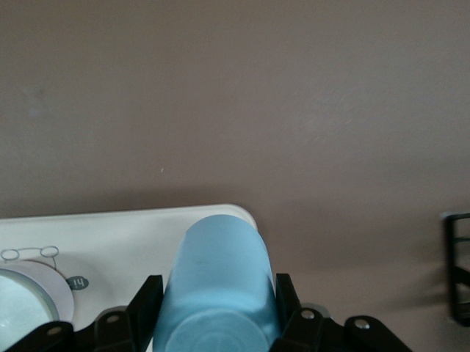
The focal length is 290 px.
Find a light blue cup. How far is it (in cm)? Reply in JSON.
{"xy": [219, 304], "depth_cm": 11.0}
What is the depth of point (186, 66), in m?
0.296
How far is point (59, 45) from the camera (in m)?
0.287
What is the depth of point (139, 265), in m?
0.310
